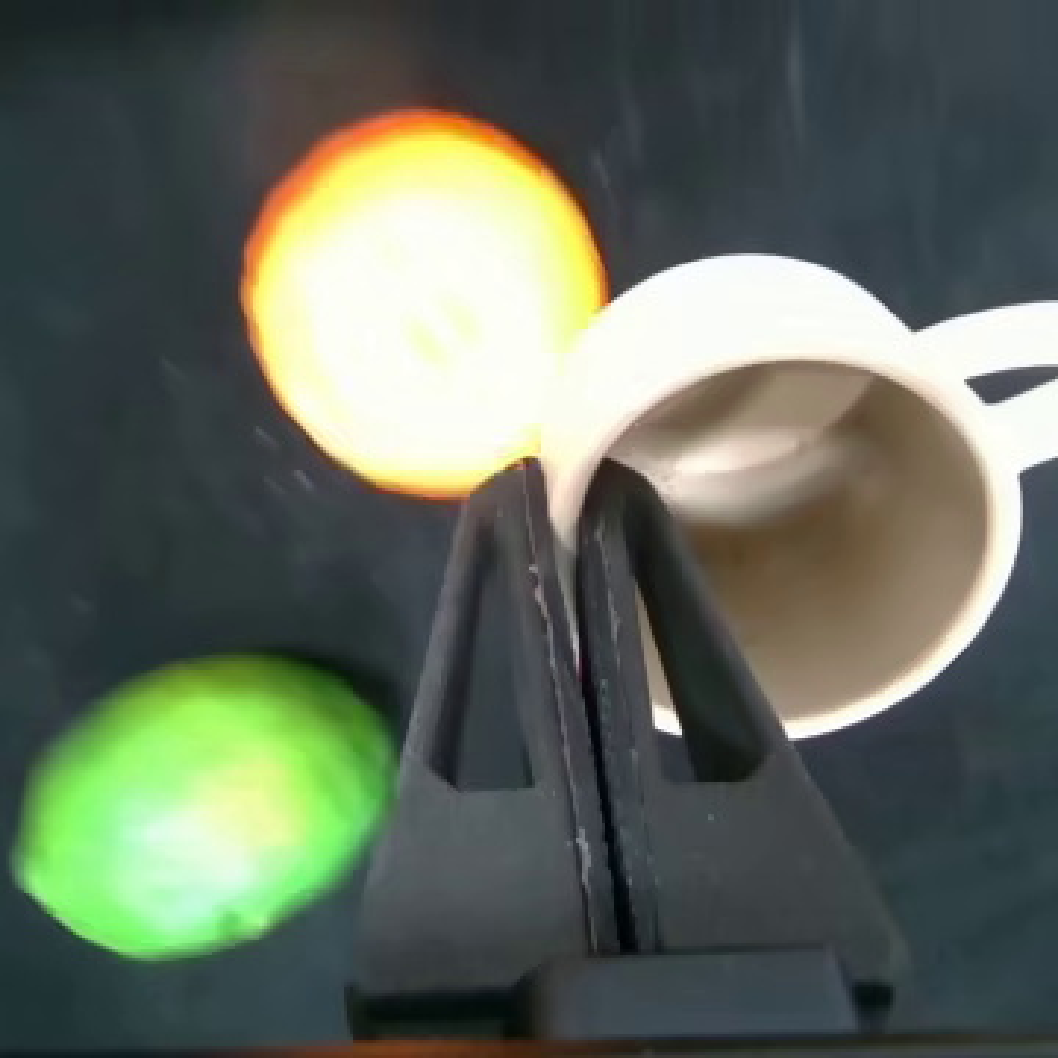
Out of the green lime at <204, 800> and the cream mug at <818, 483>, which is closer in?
The cream mug.

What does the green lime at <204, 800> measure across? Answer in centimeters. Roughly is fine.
~8cm.

